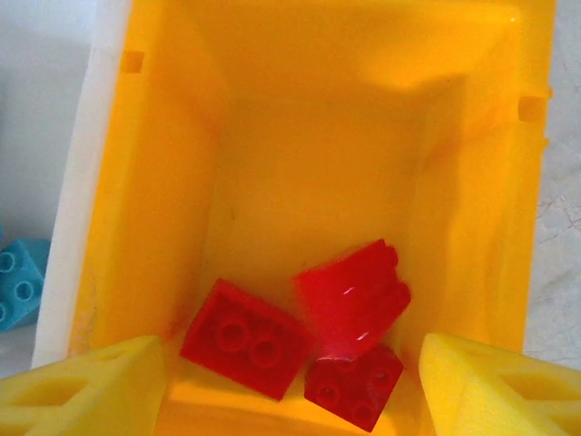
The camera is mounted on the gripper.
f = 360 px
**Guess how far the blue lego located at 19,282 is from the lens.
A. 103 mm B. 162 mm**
B

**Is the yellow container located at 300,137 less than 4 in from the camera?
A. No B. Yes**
A

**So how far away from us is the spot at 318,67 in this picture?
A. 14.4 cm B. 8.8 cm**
A

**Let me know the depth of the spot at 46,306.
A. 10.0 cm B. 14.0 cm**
A

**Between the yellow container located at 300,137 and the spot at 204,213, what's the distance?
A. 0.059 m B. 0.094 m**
A

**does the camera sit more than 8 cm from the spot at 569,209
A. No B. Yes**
B

